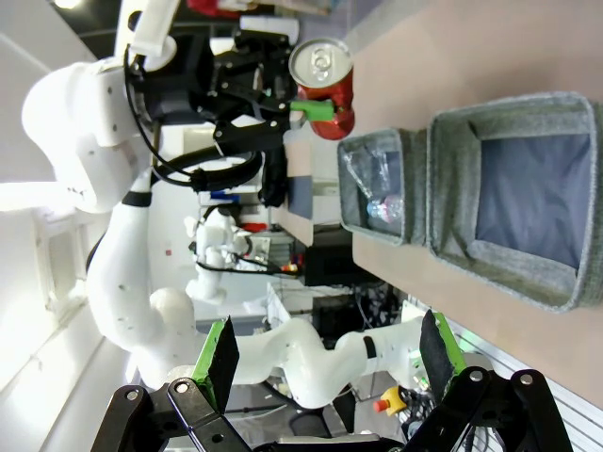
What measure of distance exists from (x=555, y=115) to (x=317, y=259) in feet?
5.539

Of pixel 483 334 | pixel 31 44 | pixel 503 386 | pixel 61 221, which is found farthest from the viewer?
pixel 61 221

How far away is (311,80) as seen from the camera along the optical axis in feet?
0.875

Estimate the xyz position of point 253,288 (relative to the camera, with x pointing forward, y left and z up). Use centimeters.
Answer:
(327.6, 43.6, -53.2)

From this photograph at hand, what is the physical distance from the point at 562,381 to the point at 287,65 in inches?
19.31

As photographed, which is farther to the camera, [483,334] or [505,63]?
[483,334]

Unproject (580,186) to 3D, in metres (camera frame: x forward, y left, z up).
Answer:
(0.300, -0.323, 0.053)

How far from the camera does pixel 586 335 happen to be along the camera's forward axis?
293 mm

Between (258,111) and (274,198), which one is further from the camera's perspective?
(274,198)

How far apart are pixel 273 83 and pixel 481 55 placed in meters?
0.364

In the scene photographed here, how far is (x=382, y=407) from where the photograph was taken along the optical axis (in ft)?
3.188

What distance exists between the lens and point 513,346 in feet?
1.363

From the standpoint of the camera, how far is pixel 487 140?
45.2cm

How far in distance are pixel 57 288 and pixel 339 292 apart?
8.170 feet

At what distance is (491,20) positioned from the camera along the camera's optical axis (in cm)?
39.6

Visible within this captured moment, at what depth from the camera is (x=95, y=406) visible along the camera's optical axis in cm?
256.8

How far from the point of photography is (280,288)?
3146 mm

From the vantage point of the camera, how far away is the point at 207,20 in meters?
4.954

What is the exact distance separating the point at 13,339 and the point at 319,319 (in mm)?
2434

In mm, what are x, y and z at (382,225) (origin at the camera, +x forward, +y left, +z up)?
(788, -194, 18)

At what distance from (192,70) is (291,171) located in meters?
1.915

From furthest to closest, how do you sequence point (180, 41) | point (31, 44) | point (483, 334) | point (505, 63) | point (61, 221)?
point (61, 221) > point (31, 44) > point (483, 334) > point (505, 63) > point (180, 41)

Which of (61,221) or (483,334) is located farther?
(61,221)
